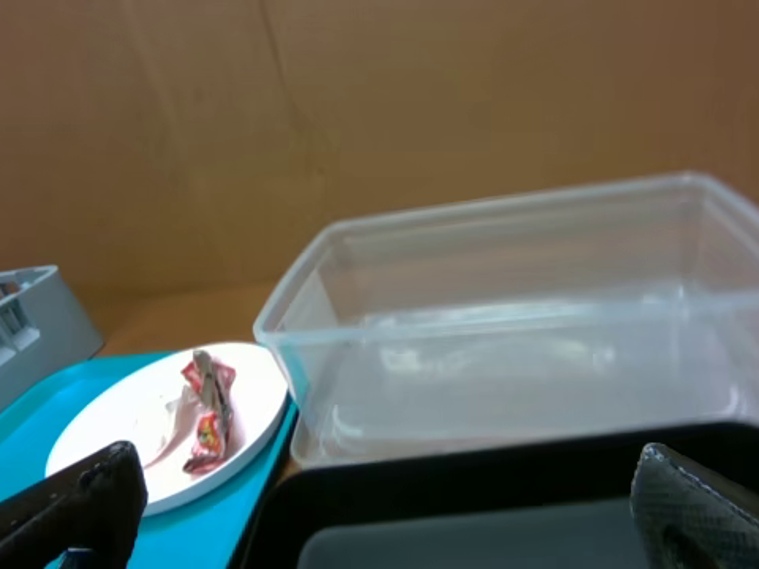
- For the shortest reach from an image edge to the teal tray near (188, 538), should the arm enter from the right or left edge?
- left
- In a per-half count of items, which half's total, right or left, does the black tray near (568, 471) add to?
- right
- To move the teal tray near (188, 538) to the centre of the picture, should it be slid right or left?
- right
